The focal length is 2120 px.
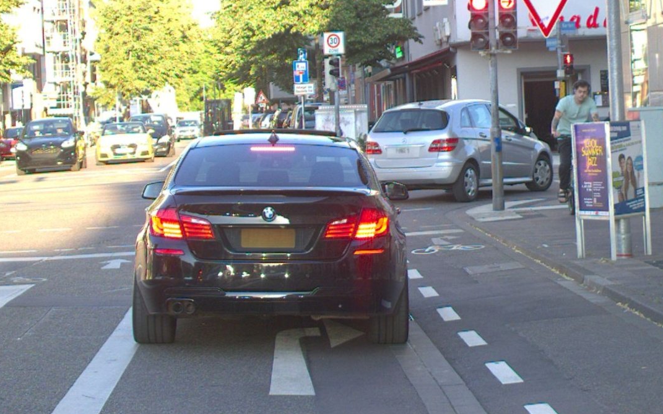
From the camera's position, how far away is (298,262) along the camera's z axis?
13629mm

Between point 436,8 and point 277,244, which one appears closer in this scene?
point 277,244

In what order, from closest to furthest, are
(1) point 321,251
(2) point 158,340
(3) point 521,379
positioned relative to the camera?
(3) point 521,379 → (1) point 321,251 → (2) point 158,340

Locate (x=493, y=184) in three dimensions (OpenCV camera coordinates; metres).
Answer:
(2.56, -0.35, 33.54)

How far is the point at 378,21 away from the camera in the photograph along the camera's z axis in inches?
2447

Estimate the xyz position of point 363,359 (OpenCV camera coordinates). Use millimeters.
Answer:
(210, 996, 13966)

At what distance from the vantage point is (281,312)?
1358cm

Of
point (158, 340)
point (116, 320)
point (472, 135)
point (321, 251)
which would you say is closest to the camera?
point (321, 251)

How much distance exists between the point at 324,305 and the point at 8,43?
6544cm

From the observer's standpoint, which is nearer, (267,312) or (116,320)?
(267,312)

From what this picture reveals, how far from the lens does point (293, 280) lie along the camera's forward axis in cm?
1349

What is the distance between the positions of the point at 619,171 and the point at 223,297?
672 centimetres

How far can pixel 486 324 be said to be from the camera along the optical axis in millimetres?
15861

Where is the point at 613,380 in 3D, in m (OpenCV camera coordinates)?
(1.61, 0.98, 12.05)

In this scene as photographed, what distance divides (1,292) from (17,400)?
761cm

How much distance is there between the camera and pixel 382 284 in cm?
1359

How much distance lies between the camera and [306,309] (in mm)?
13581

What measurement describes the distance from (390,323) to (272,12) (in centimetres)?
4946

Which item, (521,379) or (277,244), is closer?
(521,379)

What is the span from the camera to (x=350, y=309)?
535 inches

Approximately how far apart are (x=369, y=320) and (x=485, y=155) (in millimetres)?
19796

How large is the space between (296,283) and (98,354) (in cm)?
166

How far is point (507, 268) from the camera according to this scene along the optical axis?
2076cm
